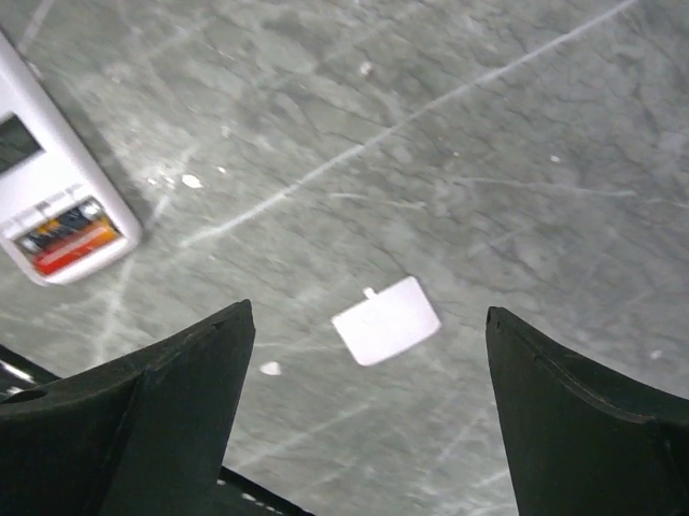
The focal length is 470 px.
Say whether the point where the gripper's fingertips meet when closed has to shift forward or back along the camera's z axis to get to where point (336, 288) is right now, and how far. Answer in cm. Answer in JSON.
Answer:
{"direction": "forward", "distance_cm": 9.2}

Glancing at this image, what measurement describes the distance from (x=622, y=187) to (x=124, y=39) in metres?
0.238

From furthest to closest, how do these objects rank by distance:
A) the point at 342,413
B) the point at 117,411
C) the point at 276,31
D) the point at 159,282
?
the point at 342,413
the point at 159,282
the point at 276,31
the point at 117,411

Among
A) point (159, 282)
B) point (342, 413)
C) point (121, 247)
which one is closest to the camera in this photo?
point (121, 247)

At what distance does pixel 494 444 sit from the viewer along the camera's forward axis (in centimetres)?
27.6

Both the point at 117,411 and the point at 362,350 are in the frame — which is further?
the point at 362,350

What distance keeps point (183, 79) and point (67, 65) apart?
0.048 m

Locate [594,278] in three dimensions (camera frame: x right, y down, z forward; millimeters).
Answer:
(133, 11, 237)

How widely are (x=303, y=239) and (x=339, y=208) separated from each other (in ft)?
0.079

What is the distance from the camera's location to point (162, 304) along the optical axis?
24.6cm

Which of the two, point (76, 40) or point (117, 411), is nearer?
point (117, 411)

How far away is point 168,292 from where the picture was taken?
0.799 ft

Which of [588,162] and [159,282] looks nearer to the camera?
[588,162]

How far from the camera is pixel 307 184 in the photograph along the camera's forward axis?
223mm

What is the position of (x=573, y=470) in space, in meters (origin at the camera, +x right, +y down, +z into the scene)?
(0.039, 0.036, 0.076)

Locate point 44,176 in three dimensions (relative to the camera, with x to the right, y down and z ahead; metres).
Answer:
(-0.125, -0.034, 0.206)

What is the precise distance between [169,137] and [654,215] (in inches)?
9.39

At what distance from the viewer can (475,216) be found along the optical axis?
226 millimetres

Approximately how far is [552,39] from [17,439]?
224mm

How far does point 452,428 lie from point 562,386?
0.207 m

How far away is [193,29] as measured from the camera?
0.201 metres

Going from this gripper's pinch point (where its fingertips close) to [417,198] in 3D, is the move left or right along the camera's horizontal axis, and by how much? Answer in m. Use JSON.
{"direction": "right", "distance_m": 0.028}

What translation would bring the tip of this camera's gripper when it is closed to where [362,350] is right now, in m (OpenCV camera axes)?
(0.002, 0.031, 0.097)

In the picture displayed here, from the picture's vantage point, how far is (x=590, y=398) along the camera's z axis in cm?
7.3

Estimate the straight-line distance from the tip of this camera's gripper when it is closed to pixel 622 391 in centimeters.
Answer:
8.4

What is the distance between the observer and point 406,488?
0.288 meters

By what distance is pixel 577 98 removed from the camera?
0.675 ft
